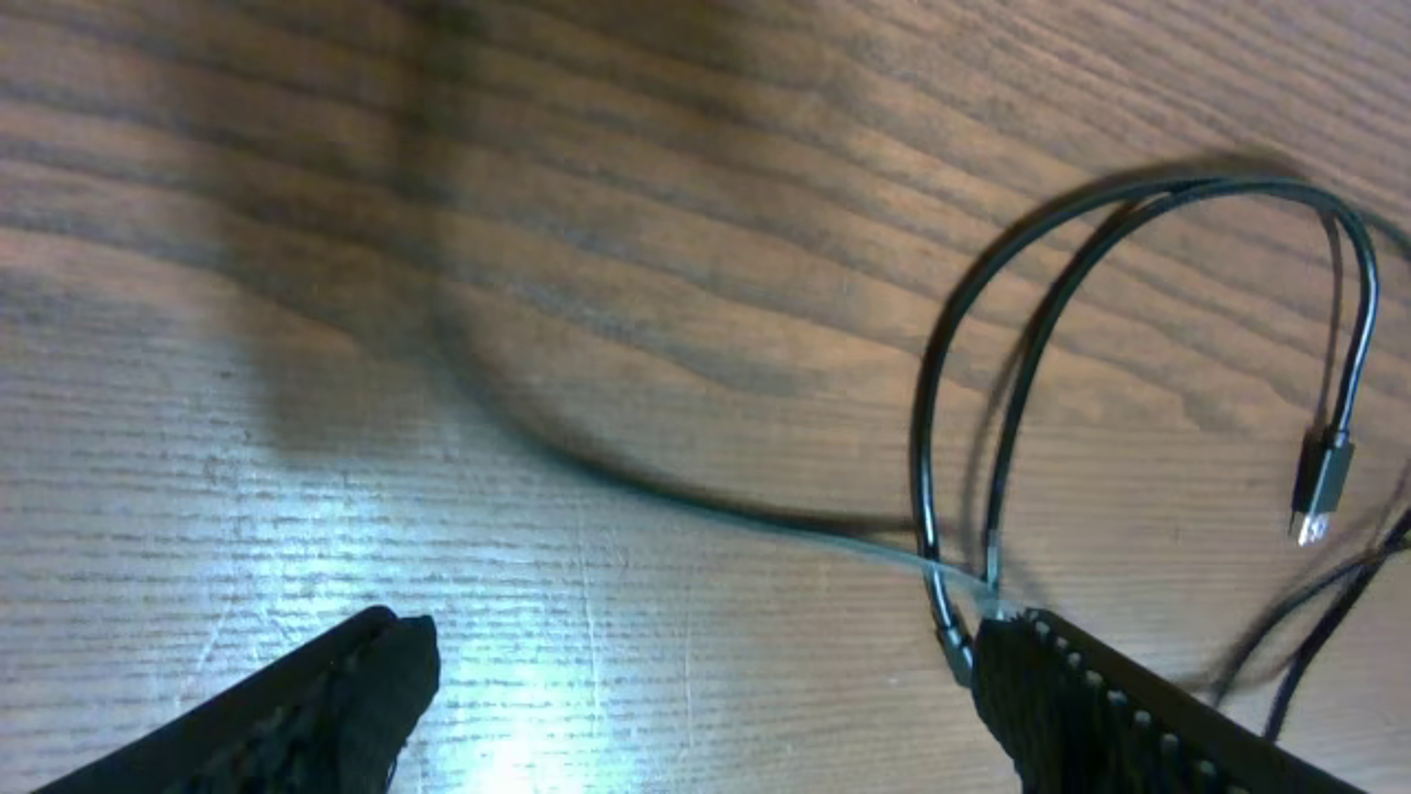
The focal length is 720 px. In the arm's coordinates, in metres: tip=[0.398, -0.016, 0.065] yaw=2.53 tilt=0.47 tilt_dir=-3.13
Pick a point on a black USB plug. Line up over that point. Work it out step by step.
Black USB plug: at (1326, 462)
Spot straight below the gripper: (581, 488)
Error right in the picture ≈ 0.270 m
Error up in the picture ≈ -0.019 m, after correcting for the viewing angle (in raw pixels, the point is above the landing spot)
Picture right, in the arm's axes = (cos(yaw), sin(yaw)) = (cos(2.53), sin(2.53)) = (-0.819, 0.574)
Picture up, in the arm's axes = (-sin(yaw), cos(yaw)) = (-0.574, -0.819)
Move = error right · picture right + error up · picture up = 0.270 · (-0.819, 0.574) + (-0.019) · (-0.574, -0.819) = (-0.210, 0.171) m
Target = tip + move = (0.398, -0.016) + (-0.210, 0.171) = (0.188, 0.155) m
Length of the move = √((-0.210)² + 0.171²) = 0.271 m
Lined up before the move (within 0.02 m)? 0.271 ≥ 0.02, so no
